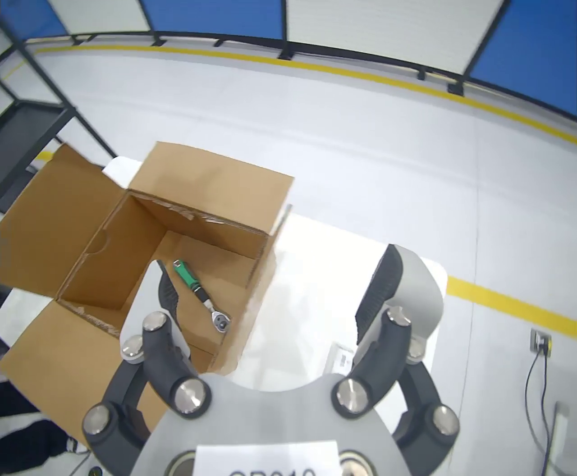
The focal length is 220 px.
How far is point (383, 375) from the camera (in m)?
0.06
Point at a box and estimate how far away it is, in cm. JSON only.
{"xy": [79, 240], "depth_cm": 36.3}
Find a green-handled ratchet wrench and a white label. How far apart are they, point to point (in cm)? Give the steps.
Green-handled ratchet wrench: at (221, 321), depth: about 43.4 cm
White label: at (317, 458), depth: about 4.7 cm
Offset across the image: about 17.4 cm
Depth offset = 43.4 - 4.7 = 38.7 cm
Straight-line distance = sqrt(offset across the image^2 + depth offset^2) = sqrt(17.4^2 + 38.7^2) = 42.4 cm
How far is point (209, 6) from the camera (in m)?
1.82
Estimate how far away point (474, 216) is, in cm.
124.7
